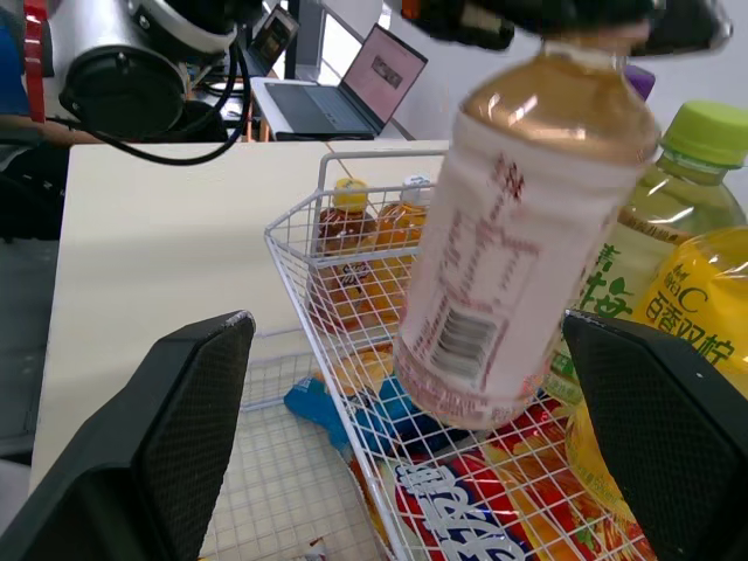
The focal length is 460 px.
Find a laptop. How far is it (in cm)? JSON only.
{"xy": [357, 108], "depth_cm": 118.3}
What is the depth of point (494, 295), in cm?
14.3
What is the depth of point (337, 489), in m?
0.348
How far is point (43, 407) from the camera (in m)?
0.360
